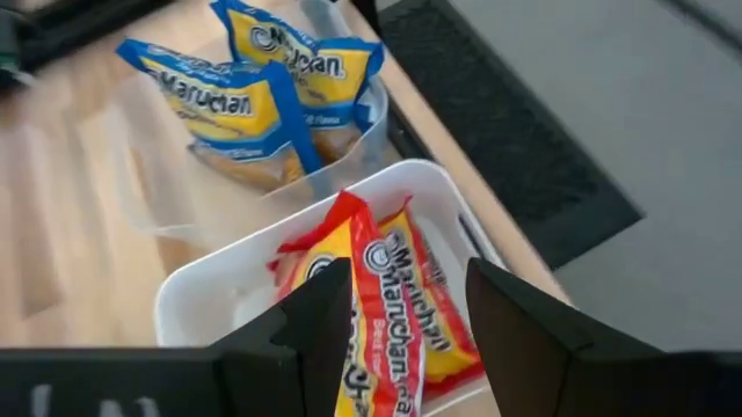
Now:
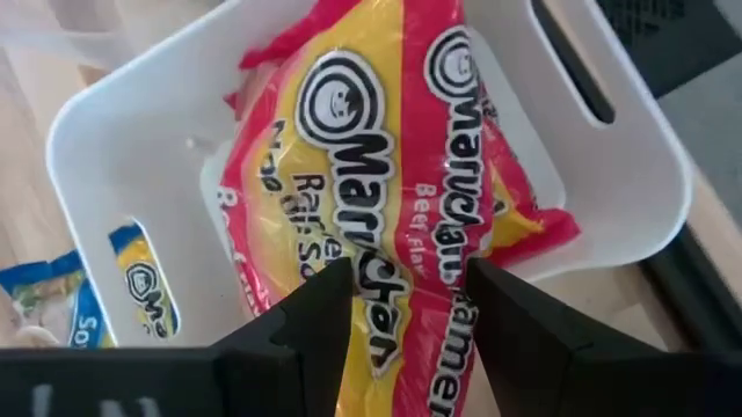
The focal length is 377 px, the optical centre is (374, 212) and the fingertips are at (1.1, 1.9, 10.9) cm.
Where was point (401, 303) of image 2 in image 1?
[368, 399]
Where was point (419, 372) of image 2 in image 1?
out of view
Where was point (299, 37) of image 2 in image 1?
[309, 244]
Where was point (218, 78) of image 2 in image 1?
[264, 256]
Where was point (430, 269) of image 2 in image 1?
[385, 373]
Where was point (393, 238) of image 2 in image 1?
[363, 356]
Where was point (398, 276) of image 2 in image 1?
[368, 381]
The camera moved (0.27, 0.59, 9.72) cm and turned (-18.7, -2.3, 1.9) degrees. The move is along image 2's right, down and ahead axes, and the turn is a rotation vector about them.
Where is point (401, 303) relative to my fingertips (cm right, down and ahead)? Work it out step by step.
Match in image 1: (368, 399)
Lens distortion: too large to triangulate
Estimated depth: about 9.7 cm
Right of the camera = (x - centre x) * depth / focal length = (401 - 374) * 9.7 / 377 = 0.7 cm
Down from the camera = (y - centre y) * depth / focal length = (303 - 212) * 9.7 / 377 = 2.3 cm
From the fingertips = (right, down, depth) - fingertips = (0.7, 2.3, 9.7) - (1.1, 1.9, 10.9) = (-0.4, 0.4, -1.2) cm
Would the fingertips close on that exact spot? yes
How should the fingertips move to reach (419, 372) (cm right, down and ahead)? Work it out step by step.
Match in image 1: out of view, so can't triangulate
Estimated depth: about 9.4 cm
Right of the camera = (x - centre x) * depth / focal length = (419 - 374) * 9.4 / 377 = 1.1 cm
Down from the camera = (y - centre y) * depth / focal length = (372 - 212) * 9.4 / 377 = 4.0 cm
From the fingertips = (right, down, depth) - fingertips = (1.1, 4.0, 9.4) - (1.1, 1.9, 10.9) = (0.0, 2.1, -1.5) cm
Would the fingertips close on that exact spot? maybe
